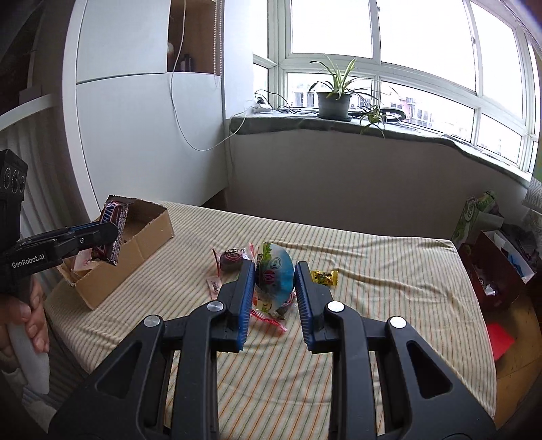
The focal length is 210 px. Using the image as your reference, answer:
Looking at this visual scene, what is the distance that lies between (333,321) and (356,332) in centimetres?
1.1

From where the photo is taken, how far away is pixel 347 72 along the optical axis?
2.086ft

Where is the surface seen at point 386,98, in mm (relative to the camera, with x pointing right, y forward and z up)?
(812, 1150, 820)

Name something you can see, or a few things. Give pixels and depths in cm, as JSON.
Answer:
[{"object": "round blue-and-green foil snack packet", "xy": [273, 276], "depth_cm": 10.8}, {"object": "striped tablecloth", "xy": [372, 270], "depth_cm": 32.1}]

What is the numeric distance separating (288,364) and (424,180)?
2.585 feet

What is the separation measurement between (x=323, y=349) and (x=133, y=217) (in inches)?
21.26

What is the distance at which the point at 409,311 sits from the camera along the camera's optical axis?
0.238m

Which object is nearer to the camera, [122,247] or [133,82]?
[122,247]

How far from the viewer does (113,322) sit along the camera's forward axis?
0.213 metres

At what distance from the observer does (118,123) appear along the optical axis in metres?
0.383

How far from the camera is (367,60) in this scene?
3.391 feet

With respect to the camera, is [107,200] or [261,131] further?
[261,131]

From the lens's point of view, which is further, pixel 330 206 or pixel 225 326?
pixel 330 206

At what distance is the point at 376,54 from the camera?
3.226 feet

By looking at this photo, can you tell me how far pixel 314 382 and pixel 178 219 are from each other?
44.1cm

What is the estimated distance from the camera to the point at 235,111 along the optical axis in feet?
2.914

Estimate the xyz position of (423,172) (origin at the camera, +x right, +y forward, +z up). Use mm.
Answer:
(578, 633, 157)

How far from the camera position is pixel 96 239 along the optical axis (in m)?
0.130
